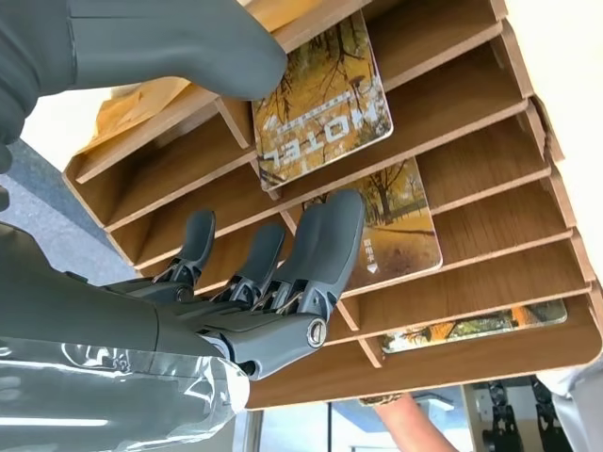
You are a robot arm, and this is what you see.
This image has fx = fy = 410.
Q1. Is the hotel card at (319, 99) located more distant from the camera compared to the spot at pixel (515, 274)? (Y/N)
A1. N

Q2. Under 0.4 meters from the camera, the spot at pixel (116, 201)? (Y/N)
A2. Y

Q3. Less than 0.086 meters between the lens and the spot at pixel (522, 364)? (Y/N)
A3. N

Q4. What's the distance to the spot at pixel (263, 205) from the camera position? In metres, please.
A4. 0.17

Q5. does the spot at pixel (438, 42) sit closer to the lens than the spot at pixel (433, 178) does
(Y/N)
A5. Y

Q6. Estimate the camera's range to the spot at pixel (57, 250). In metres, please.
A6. 1.61

